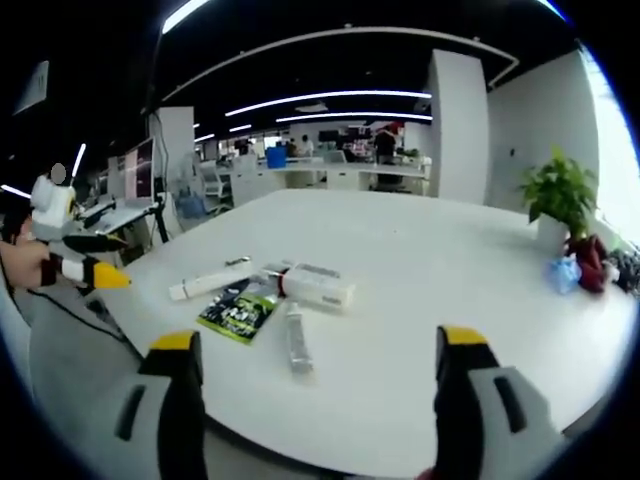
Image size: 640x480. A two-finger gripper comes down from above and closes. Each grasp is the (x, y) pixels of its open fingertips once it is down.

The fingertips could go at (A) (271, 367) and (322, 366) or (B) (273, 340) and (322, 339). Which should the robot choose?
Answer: B

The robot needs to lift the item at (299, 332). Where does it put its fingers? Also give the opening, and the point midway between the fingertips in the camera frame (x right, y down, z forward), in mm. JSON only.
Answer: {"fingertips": [[281, 339], [312, 335]], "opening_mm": 43, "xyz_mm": [-28, 135, 262]}

